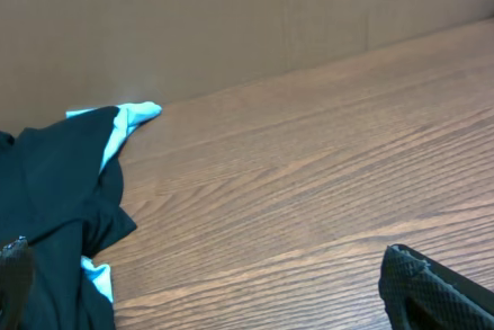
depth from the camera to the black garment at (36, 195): 41.3 centimetres
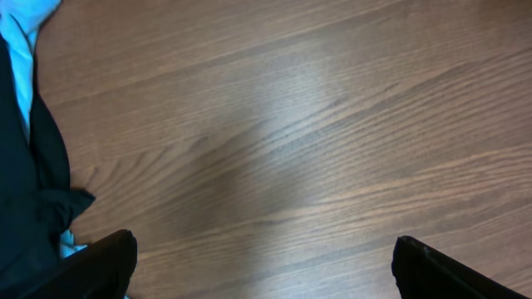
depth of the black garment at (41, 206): 31.3 centimetres
